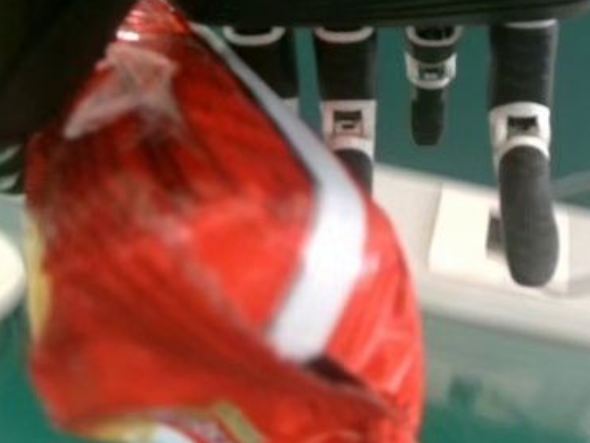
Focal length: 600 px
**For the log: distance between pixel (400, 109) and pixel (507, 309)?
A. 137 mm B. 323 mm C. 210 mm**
C

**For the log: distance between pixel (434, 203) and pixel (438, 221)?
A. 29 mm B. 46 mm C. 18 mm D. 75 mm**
A

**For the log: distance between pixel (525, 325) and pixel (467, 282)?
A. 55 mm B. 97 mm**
A

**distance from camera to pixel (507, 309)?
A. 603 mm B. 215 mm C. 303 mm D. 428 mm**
D

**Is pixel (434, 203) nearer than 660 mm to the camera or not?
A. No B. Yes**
B

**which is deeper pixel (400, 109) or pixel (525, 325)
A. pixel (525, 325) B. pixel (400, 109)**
B

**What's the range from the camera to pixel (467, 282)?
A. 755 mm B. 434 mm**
B

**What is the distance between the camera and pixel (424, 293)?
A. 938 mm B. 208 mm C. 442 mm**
C

